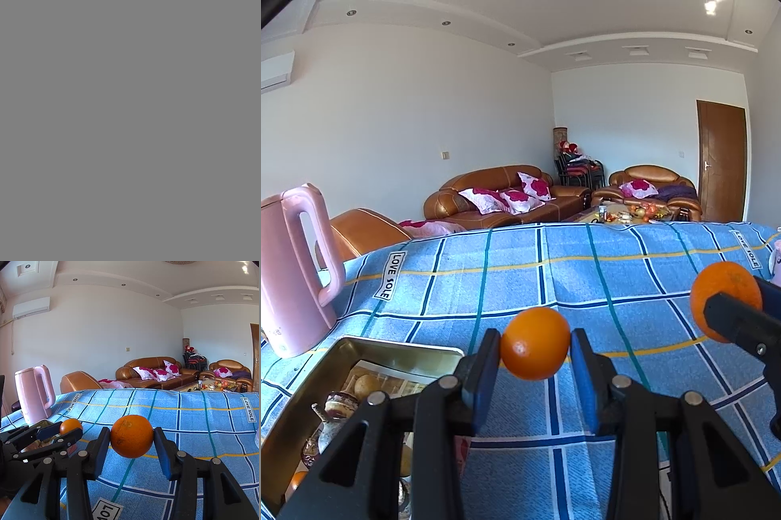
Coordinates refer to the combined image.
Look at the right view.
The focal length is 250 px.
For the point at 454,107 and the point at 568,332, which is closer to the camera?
the point at 568,332

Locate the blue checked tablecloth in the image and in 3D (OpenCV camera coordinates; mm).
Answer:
(582, 272), at (79, 16, 312)

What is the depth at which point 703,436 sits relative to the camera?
40mm

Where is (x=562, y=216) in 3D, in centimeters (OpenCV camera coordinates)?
(46.3, -50.2, 273.5)

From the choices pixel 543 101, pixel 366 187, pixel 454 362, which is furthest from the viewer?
pixel 543 101

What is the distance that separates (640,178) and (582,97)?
1894 mm

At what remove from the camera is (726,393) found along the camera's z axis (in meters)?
0.127

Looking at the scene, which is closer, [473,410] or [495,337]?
[473,410]

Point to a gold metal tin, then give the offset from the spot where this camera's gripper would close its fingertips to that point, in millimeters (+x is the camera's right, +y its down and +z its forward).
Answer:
[354,348], offset (-176, 43, 63)

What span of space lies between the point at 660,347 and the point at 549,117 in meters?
4.562

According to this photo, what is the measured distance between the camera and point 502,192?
2.736 m

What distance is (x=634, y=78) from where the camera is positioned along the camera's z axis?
295.2 centimetres

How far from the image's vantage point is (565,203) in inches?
111.64

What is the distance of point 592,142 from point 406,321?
4365 millimetres

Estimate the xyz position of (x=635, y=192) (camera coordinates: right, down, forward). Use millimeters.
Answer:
(1512, -934, 2935)

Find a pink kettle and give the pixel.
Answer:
(281, 272)

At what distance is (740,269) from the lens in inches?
3.59

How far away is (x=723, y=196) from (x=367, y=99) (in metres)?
4.930

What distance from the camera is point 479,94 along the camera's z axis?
2650 millimetres

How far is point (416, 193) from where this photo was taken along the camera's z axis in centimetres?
230.5
